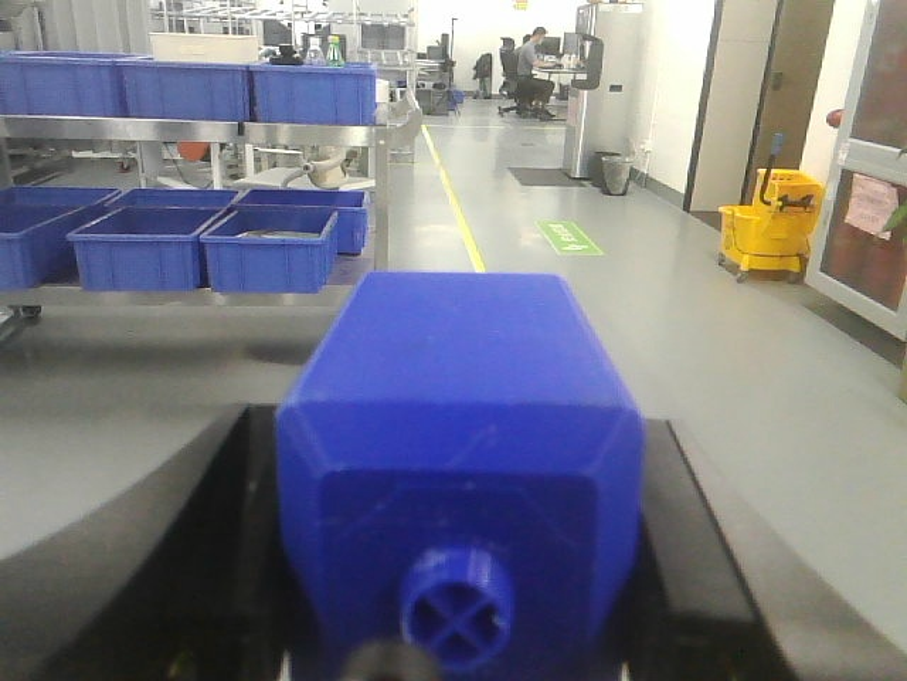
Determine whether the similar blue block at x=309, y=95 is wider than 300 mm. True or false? False
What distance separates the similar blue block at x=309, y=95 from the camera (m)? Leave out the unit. 1.890
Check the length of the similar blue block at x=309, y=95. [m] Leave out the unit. 0.321
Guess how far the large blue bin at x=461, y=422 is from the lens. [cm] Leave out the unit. 8.2
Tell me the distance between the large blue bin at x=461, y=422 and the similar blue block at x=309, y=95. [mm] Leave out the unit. 1933
